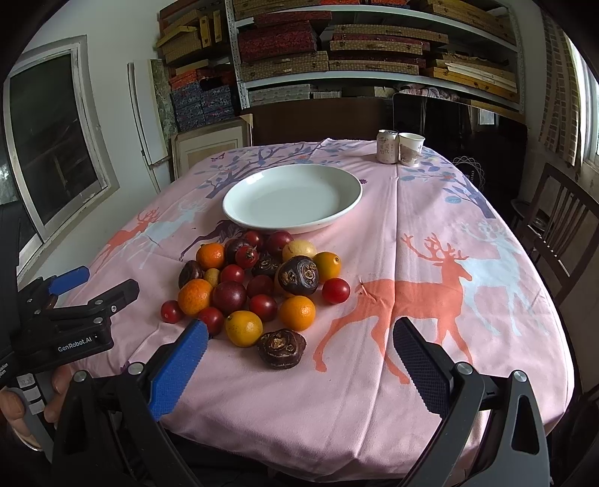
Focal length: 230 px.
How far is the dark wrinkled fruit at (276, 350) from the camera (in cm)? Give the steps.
Actual size ~ 4.4 cm
Edges: (259, 355), (306, 343)
Size in the image = sqrt((306 - 259)**2 + (355 - 343)**2) = 49 px
Depth = focal length * actual size / size in the image = 230 * 4.4 / 49 = 20.7 cm
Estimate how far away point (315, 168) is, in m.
0.496
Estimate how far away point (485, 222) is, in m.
0.320
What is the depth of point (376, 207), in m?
0.399
